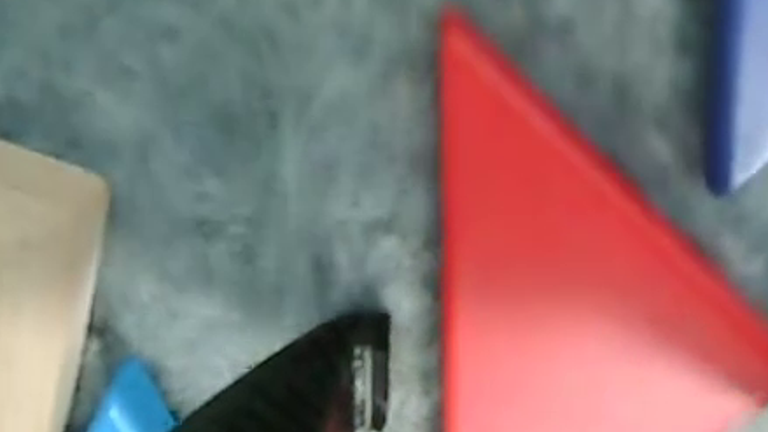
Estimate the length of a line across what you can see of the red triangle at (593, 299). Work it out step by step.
Real size ≈ 4.0 cm
Endpoints: (443, 301), (744, 298)
Size in the image = sqrt((744 - 443)^2 + (301 - 298)^2) = 301 px
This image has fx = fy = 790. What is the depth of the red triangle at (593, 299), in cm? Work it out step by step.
Depth = focal length * real size / size in the image = 790 * 4.0 / 301 = 10.5 cm
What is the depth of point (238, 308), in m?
0.12
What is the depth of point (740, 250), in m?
0.11
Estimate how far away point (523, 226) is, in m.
0.10
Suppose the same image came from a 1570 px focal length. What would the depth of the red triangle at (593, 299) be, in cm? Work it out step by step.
Depth = focal length * real size / size in the image = 1570 * 4.0 / 301 = 20.9 cm
